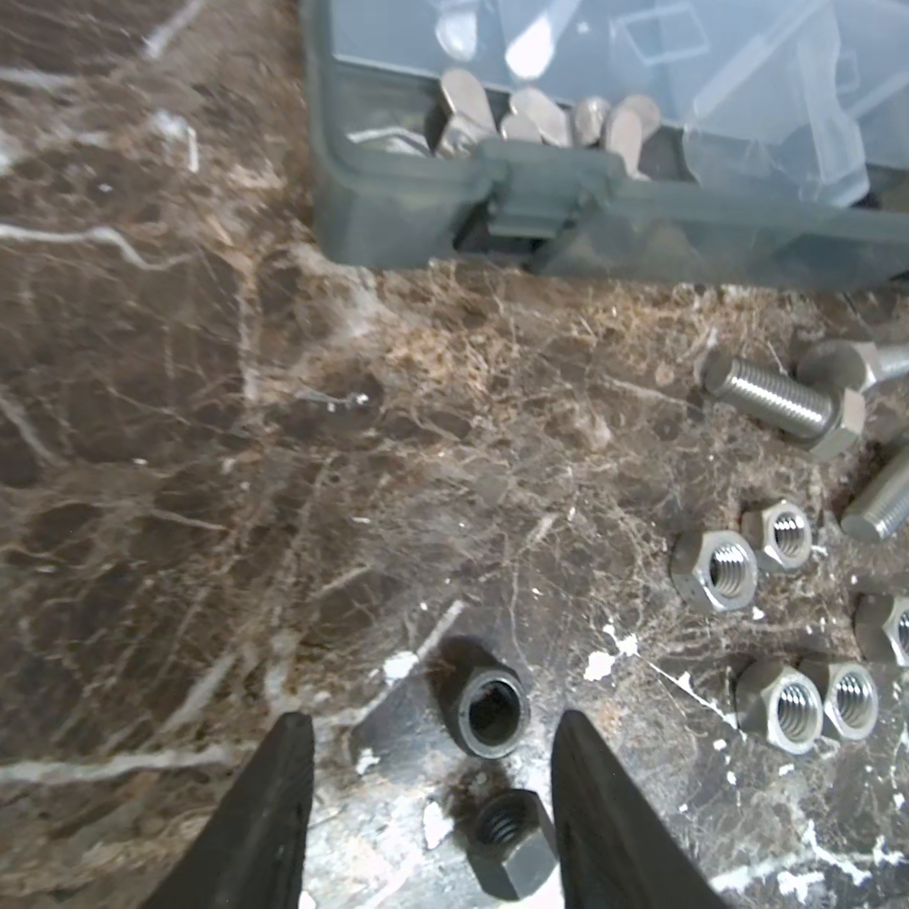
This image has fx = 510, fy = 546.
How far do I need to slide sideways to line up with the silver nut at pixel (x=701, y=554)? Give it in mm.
Roughly 86mm right for the silver nut at pixel (x=701, y=554).
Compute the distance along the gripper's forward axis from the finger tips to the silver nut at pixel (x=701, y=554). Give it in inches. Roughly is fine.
3in along the approach axis.
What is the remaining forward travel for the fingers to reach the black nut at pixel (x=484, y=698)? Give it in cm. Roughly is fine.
That'd be 3cm.
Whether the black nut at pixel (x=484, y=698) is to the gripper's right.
yes
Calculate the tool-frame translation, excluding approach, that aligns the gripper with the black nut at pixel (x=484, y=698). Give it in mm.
Aligning the claw with the black nut at pixel (x=484, y=698) in the gripper frame takes 15mm right and 32mm down.
